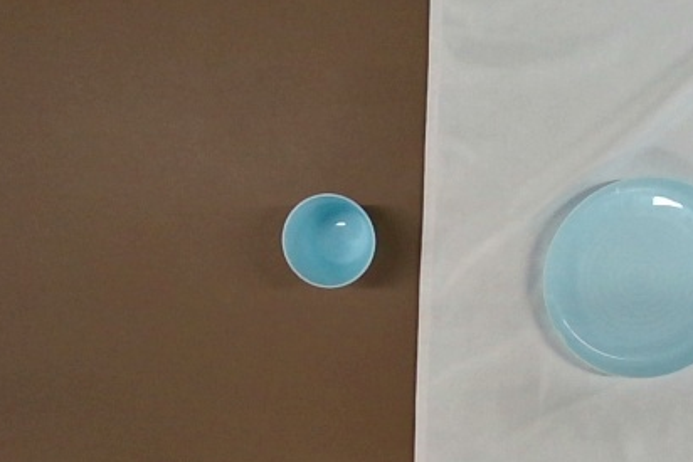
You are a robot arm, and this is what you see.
**Question:** Point to a blue cup, then give the depth in centimeters.
**Answer:** (328, 241), 61 cm

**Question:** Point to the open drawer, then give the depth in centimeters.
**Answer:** I can't find the open drawer in this picture.

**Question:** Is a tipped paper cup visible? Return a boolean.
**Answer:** False

